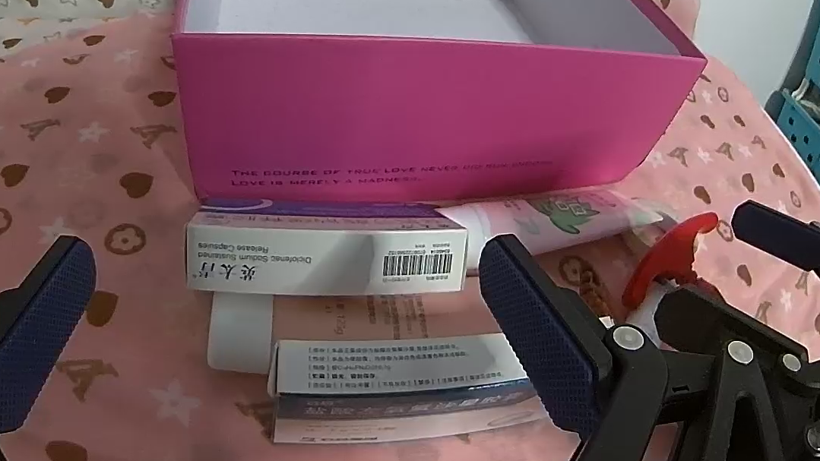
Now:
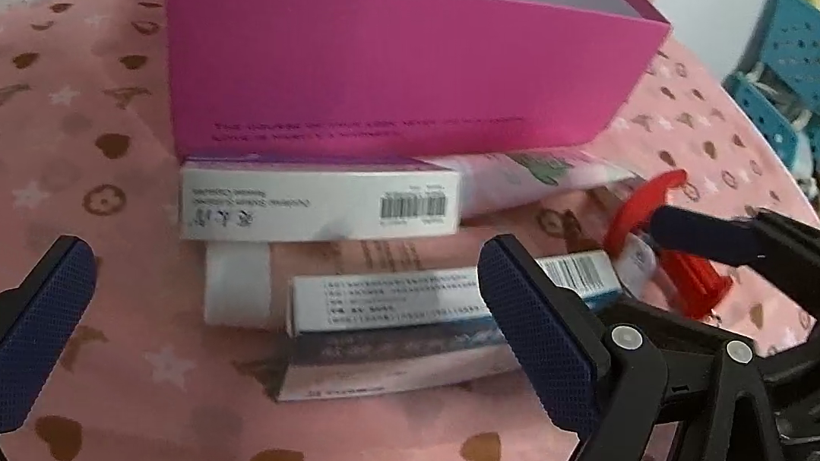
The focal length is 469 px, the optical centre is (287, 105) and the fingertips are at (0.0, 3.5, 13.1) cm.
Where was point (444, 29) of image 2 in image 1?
[463, 78]
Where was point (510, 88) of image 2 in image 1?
[536, 132]
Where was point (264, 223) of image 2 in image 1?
[267, 277]
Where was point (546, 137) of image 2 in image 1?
[575, 177]
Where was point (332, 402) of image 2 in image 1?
[326, 448]
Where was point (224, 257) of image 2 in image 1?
[228, 306]
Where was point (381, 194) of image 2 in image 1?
[385, 252]
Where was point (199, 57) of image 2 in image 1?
[212, 109]
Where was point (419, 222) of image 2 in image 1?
[424, 279]
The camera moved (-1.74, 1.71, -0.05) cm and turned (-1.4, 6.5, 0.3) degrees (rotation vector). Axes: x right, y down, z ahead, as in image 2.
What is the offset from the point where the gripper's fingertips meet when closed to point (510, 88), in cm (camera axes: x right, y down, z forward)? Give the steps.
Match in image 1: (536, 132)
Lens distortion: too large to triangulate
Depth: about 22.5 cm
Right of the camera: about 11.6 cm
Down from the camera: about -0.9 cm
Offset = (right, down, depth) - fingertips = (11.6, -0.9, 22.5) - (0.0, 3.5, 13.1) = (11.6, -4.4, 9.4) cm
If I closed now, would that point be between the fingertips? no
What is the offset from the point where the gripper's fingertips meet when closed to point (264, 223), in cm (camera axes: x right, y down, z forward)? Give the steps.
Match in image 1: (267, 277)
Lens distortion: small
Without the rotation = (267, 277) rotated by (1.4, -6.5, -0.3) degrees = (214, 266)
Parallax in x = 214 - 264 = -50 px
Pixels from centre = 214 - 287 = -73 px
Depth = (focal length * move right - pixels from centre * move ahead) / parallax = (469 * (-1.74) - (-73) * (-0.05)) / (-50) = (-816.06 - 3.65) / (-50) = -819.71 / (-50) = 16.4 cm
Right of the camera = (x - centre x) * depth / focal length = (264 - 287) * 16.4 / 469 = -0.8 cm
Down from the camera = (y - centre y) * depth / focal length = (223 - 105) * 16.4 / 469 = 4.1 cm
Offset = (right, down, depth) - fingertips = (-0.8, 4.1, 16.4) - (0.0, 3.5, 13.1) = (-0.8, 0.6, 3.3) cm
If I closed now, would that point be between the fingertips? no
